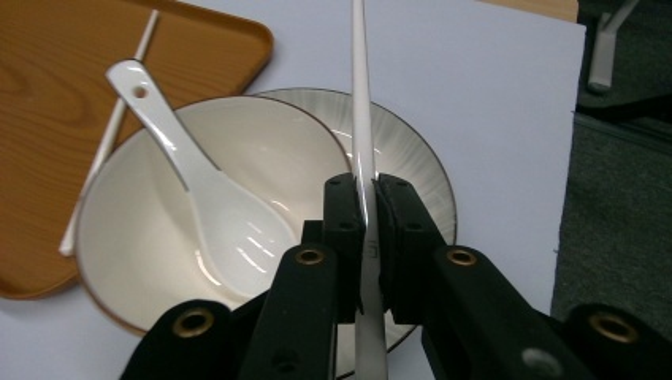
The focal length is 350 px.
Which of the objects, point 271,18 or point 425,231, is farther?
point 271,18

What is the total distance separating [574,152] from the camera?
1.081 m

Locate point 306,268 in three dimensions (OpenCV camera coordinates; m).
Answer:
(-0.006, 0.015, 0.067)

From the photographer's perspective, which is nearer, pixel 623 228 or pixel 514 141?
pixel 514 141

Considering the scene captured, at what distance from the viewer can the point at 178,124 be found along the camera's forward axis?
6.42 inches

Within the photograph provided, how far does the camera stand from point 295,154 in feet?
0.585

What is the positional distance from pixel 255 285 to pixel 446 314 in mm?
120

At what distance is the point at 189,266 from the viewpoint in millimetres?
177

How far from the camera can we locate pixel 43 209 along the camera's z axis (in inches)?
8.72

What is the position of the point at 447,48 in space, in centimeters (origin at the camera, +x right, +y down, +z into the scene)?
(9.9, -12.5, 30.2)

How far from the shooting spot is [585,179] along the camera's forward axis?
1029 millimetres

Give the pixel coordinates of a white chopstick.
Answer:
(360,119)

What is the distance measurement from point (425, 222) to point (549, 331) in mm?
32

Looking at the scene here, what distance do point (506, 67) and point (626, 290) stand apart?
0.889m

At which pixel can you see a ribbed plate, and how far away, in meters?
(420,159), 0.204 meters

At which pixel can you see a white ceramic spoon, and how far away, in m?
(197, 197), 0.166 m

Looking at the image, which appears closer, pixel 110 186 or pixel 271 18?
pixel 110 186

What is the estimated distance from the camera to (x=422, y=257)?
2.98 inches

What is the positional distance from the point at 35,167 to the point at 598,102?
4.958 feet

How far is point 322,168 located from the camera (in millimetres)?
167
